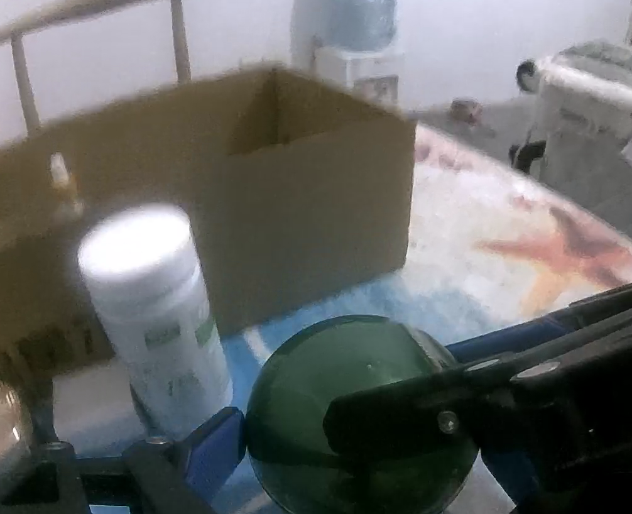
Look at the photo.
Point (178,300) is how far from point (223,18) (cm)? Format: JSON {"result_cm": 163.0}
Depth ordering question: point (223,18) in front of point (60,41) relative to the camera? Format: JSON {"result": false}
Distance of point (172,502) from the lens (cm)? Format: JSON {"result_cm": 7.1}
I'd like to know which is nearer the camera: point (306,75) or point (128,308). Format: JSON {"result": "point (128,308)"}
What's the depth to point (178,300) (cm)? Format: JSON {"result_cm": 18.6}
